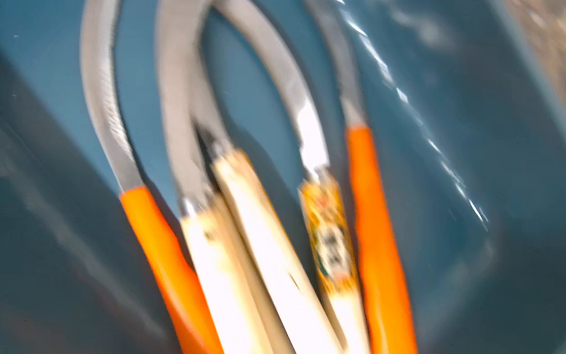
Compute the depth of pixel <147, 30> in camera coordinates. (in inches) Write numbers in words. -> Seven inches
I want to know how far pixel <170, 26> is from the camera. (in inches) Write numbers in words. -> Seven inches
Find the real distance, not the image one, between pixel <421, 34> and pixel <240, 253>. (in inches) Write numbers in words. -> Six inches
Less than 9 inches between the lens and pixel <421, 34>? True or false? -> True
